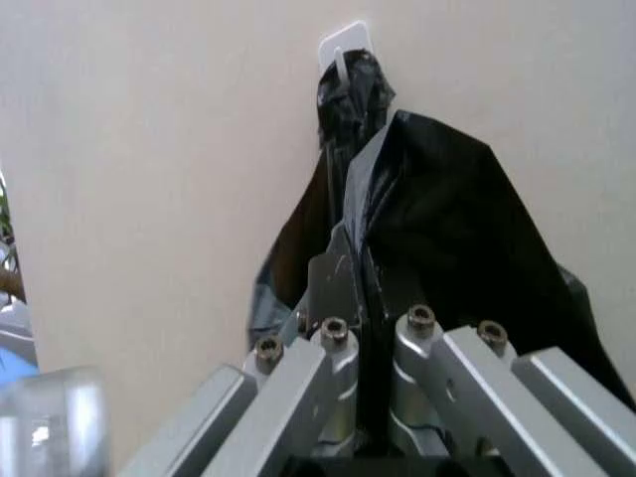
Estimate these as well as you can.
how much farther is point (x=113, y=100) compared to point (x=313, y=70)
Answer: 8.2 centimeters
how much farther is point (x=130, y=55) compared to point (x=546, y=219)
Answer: 13.1 centimeters
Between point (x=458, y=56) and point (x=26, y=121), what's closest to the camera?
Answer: Point (x=458, y=56)
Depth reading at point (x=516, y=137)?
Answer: 24.9 centimeters
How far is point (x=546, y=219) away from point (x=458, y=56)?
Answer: 11.8 centimeters
